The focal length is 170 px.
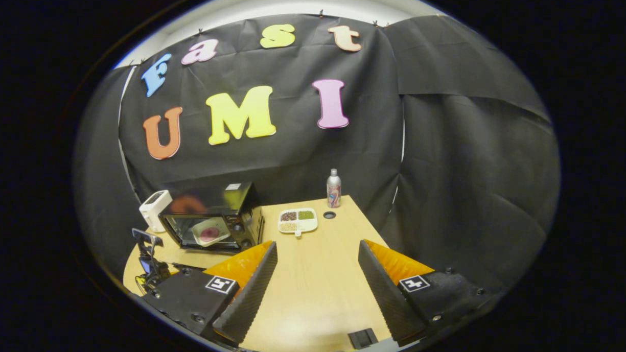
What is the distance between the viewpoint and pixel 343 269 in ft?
1.27

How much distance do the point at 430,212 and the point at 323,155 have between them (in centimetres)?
69.7

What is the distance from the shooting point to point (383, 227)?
1.07 metres

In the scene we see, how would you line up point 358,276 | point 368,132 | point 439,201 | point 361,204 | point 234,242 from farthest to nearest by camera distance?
1. point 361,204
2. point 368,132
3. point 439,201
4. point 234,242
5. point 358,276

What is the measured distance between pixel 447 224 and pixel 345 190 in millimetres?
628

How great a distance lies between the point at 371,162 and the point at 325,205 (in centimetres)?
39.8

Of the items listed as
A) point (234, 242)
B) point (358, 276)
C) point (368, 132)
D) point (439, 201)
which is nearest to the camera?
point (358, 276)

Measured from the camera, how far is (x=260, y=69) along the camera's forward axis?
65.0 centimetres

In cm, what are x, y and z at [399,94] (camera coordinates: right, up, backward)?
(52.0, 57.0, -76.7)

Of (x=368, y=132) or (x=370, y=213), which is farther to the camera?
(x=370, y=213)

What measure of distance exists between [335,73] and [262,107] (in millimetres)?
444

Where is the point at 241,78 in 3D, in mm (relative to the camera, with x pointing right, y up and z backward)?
(-374, 582, -648)

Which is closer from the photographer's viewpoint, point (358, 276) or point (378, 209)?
point (358, 276)

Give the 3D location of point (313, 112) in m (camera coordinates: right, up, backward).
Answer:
(-0.001, 0.362, -0.763)

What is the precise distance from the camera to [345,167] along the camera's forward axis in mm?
874

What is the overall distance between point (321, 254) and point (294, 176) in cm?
49.2

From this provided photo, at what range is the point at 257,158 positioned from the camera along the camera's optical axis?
30.76 inches

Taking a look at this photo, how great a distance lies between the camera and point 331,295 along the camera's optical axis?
30.0 centimetres

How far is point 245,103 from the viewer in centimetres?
69.7

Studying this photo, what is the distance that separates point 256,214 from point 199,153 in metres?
0.51

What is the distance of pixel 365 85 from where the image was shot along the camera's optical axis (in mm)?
756

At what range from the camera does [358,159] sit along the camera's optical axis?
87.2 centimetres

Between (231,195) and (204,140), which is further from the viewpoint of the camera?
(204,140)
